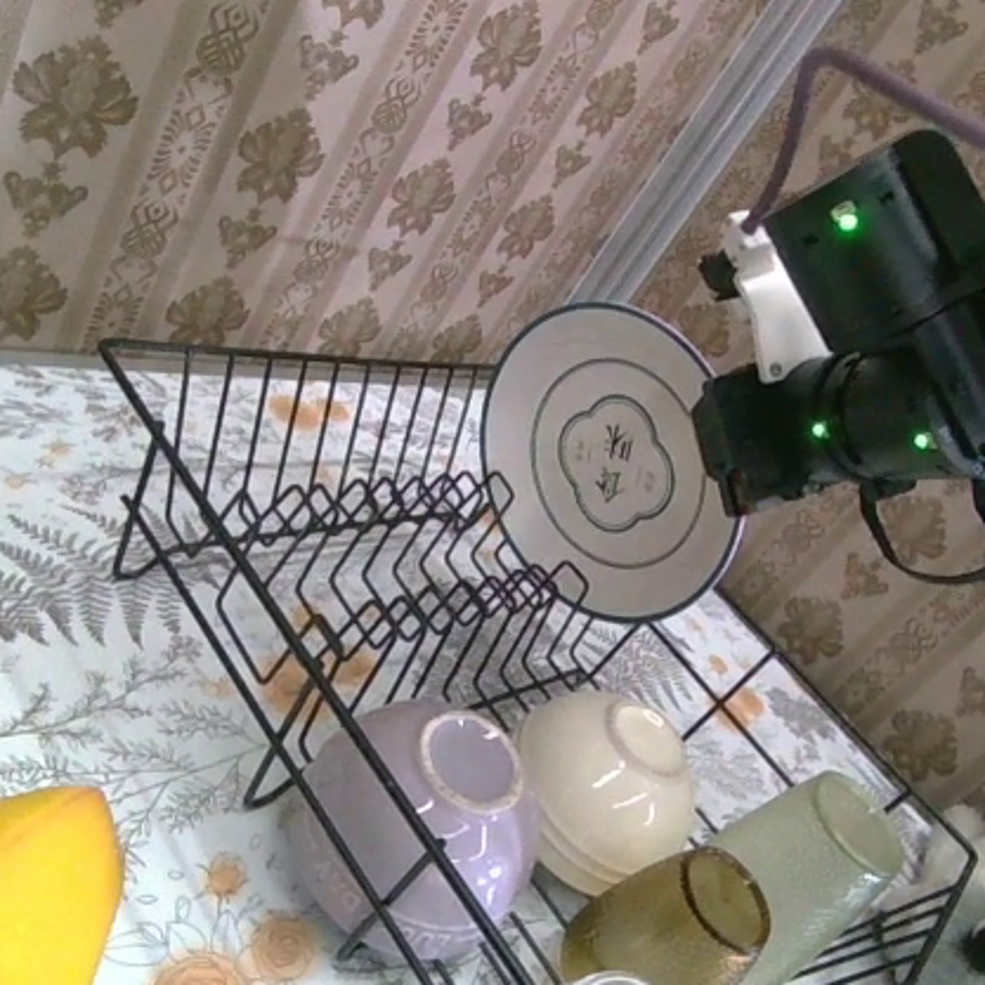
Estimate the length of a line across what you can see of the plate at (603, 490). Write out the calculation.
Actual size: about 19.6 cm
Edges: (575, 305), (637, 621)
Apparent size = sqrt((637 - 575)^2 + (621 - 305)^2) = 322 px
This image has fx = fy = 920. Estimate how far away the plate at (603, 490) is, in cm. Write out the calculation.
Depth = focal length * actual size / apparent size = 920 * 19.6 / 322 = 56.0 cm
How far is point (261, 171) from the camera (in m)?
0.63
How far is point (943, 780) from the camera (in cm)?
82.2
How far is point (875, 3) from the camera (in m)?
0.82
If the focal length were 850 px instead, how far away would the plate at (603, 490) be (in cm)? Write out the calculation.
Depth = focal length * actual size / apparent size = 850 * 19.6 / 322 = 51.7 cm
